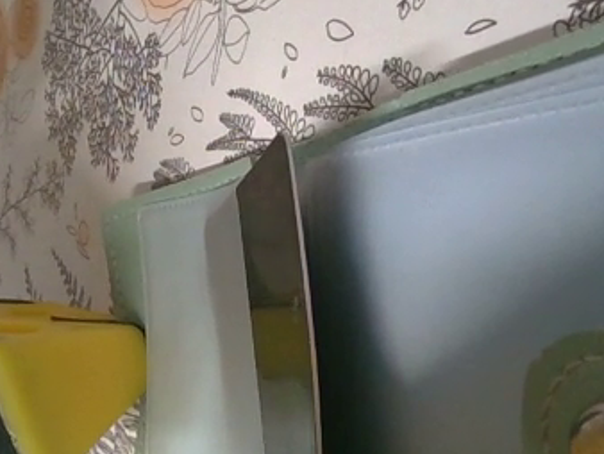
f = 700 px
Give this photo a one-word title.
Wallet
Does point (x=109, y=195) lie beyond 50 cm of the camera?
No.
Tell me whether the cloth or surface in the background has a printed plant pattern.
Yes, it does.
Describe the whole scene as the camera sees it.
An open, pale blue-grey wallet-like item with green stitched edging lies on a light surface printed with leaves and flowers. A thin, dark, glossy card-like piece stands up from it near the middle. A yellow gripper finger comes in from the left, and a bit of yellow shows at the lower right corner.
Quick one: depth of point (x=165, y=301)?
15.7 cm.
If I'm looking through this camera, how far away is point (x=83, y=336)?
15.5 cm.
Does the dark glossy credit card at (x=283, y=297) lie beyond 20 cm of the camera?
No.
